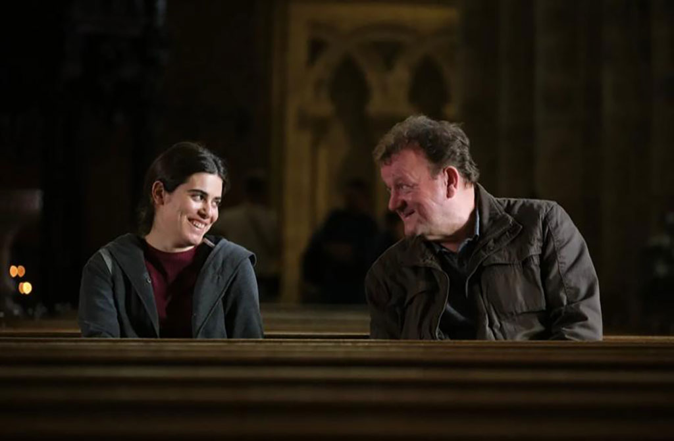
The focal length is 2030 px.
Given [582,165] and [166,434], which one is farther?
[582,165]

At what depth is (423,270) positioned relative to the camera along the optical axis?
5.78 metres

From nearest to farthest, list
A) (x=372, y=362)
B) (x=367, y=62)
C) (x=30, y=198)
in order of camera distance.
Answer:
(x=372, y=362)
(x=30, y=198)
(x=367, y=62)

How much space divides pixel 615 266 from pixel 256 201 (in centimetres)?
298

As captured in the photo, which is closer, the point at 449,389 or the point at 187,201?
the point at 449,389

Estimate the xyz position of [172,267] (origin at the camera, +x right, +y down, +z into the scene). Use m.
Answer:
(-0.48, 0.14, 5.85)

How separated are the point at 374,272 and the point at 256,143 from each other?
79.3ft

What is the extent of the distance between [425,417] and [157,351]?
2.80ft

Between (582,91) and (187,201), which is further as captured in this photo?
(582,91)

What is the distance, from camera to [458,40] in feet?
75.0

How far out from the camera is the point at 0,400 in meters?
3.02

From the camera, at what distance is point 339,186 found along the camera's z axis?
31.3 metres

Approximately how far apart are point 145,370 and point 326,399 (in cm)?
46

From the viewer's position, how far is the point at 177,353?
3.58 meters

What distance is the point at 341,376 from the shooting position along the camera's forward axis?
3.26 meters

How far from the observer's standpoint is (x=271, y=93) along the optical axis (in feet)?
98.9

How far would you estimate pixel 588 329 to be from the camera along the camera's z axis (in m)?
5.57

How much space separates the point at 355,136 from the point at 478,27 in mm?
9957

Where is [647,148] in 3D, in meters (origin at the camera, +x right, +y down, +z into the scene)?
(2.48, -0.58, 16.19)

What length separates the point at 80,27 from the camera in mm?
14993

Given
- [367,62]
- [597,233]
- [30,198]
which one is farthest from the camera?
[367,62]

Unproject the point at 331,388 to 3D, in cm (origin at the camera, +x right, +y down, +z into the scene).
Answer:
(-1, 26, 316)

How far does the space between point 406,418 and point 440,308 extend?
108 inches
